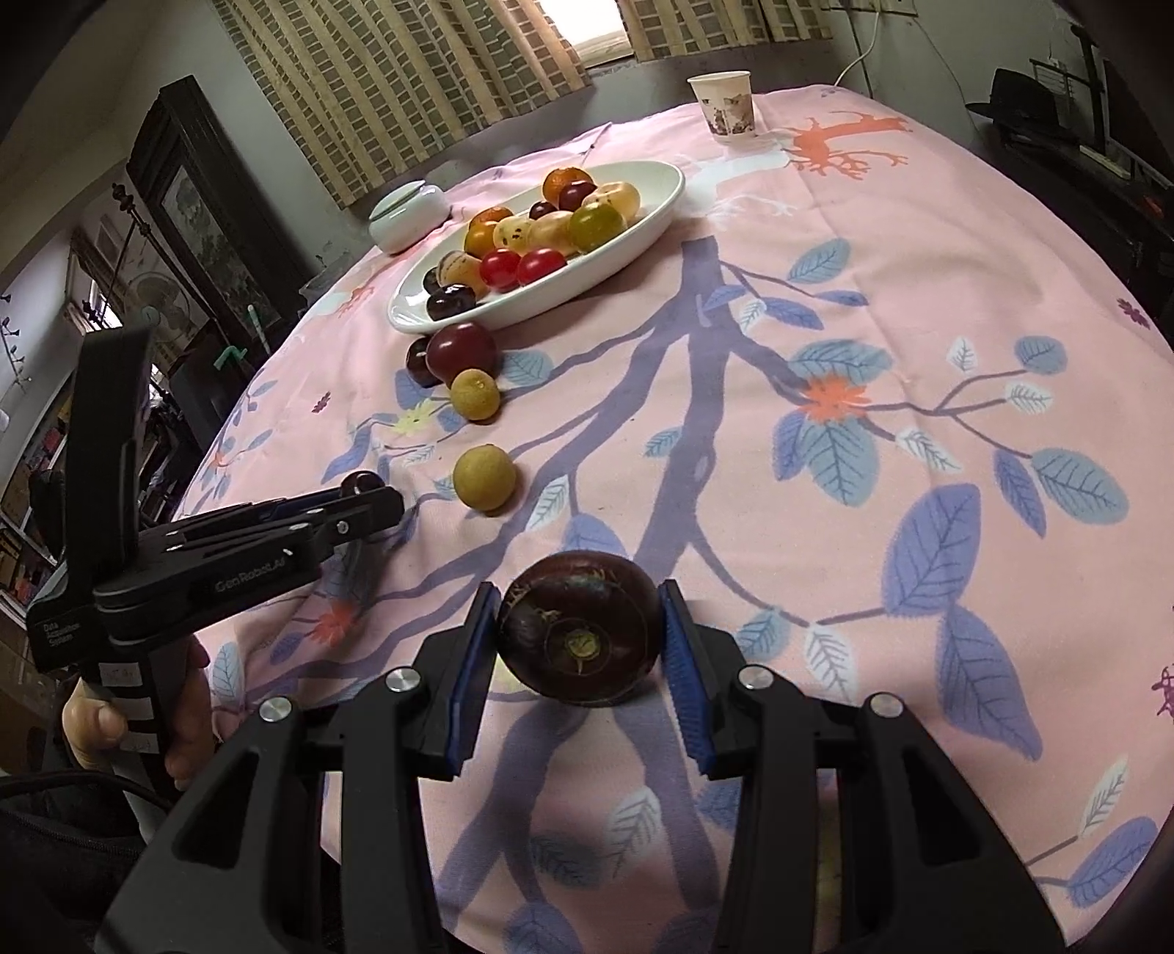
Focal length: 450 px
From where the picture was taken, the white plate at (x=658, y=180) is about 30.1 cm away.
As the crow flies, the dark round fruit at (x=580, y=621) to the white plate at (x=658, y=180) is 34.4 cm.
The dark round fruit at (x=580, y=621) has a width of 4.0 cm.
